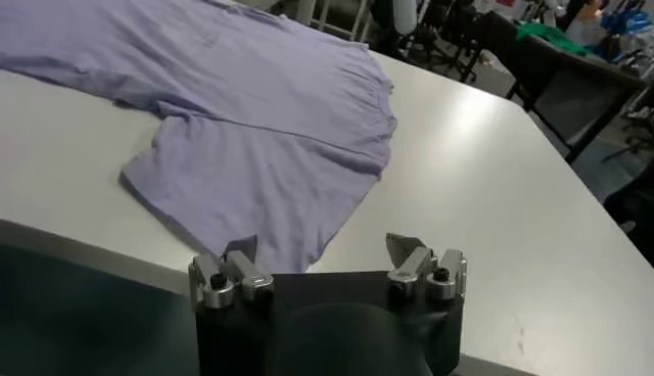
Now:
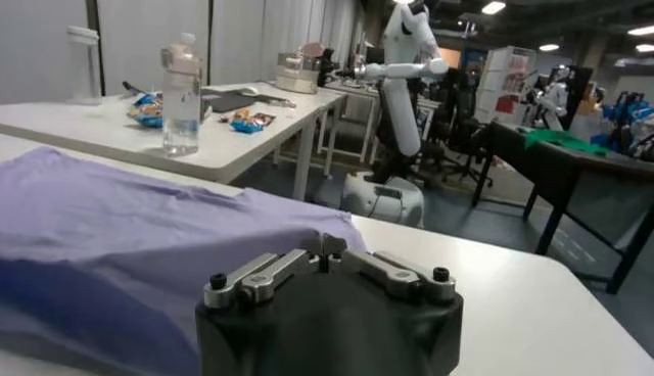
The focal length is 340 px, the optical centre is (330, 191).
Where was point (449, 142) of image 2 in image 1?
[442, 30]
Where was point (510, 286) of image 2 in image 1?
[481, 108]
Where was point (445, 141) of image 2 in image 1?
[438, 28]
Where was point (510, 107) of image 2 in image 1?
[511, 1]
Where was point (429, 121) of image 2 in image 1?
[427, 2]
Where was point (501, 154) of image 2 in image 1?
[490, 47]
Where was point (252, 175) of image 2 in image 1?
hidden
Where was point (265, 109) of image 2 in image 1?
out of view
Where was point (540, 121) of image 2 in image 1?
[537, 20]
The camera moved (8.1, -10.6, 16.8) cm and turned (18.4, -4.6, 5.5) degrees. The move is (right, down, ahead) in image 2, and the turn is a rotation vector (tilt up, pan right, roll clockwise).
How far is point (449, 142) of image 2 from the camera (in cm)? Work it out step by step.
In image 1: (442, 30)
Lens distortion: small
Without the rotation = (442, 30) rotated by (-18.4, 4.6, -5.5) degrees = (451, 137)
Disparity in y = 137 - 142 = -5 px, too small to triangulate
Depth by eye ≈ 377.5 cm
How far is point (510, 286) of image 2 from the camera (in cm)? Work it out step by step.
In image 1: (481, 108)
Lens distortion: small
Without the rotation = (481, 108) rotated by (-18.4, 4.6, -5.5) degrees = (506, 202)
Disparity in y = 202 - 286 = -84 px
Pixels from centre = 202 - 191 = 11 px
Depth = (focal length · move down - pixels from centre · move ahead) / disparity = (340 · (-10.6) - 11 · 16.8) / (-84) = (-3604 - 184.8) / (-84) = -3788.8 / (-84) = 45.1 cm
